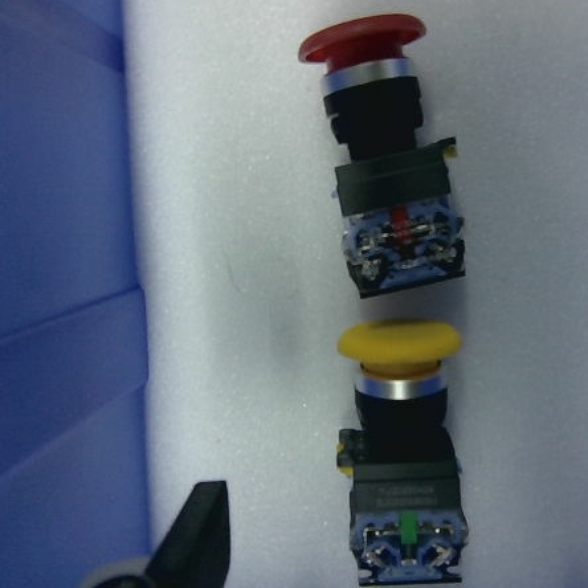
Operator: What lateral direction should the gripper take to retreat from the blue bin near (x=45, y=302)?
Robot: Right.
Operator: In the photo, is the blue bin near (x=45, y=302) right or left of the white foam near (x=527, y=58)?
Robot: Left.
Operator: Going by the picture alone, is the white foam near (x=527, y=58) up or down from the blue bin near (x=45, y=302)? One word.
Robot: Up.
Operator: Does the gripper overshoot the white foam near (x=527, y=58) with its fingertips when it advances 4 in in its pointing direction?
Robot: Yes.
